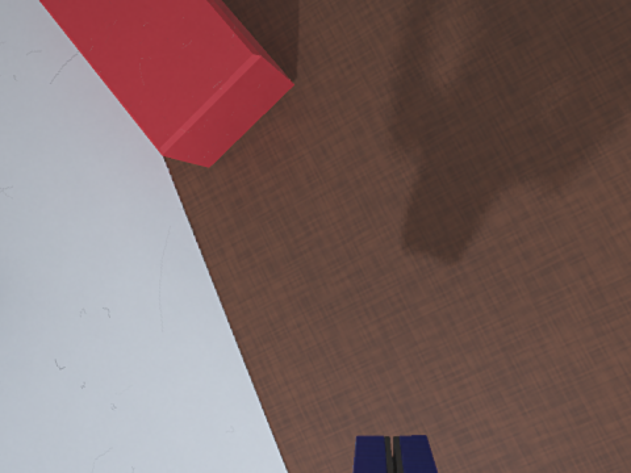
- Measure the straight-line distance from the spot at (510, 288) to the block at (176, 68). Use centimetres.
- That's roughly 12.9 cm.
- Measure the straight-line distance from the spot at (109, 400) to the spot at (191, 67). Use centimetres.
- That's roughly 13.5 cm.
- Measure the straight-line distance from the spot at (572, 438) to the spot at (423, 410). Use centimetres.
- That's roughly 4.9 cm.
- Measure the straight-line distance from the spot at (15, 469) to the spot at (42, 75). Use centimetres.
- That's roughly 16.6 cm.
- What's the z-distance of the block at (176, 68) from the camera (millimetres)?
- The camera is 161 mm from the block at (176, 68).
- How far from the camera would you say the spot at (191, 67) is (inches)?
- That's 6.3 in.
